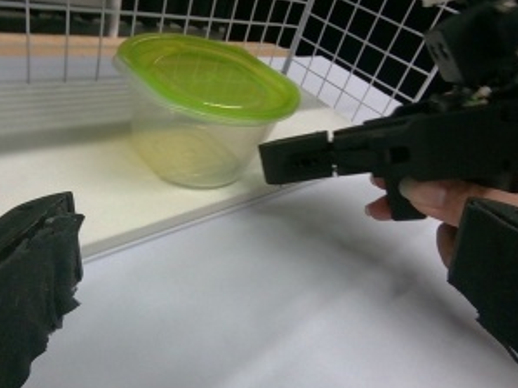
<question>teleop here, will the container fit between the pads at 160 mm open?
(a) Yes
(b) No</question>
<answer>(a)</answer>
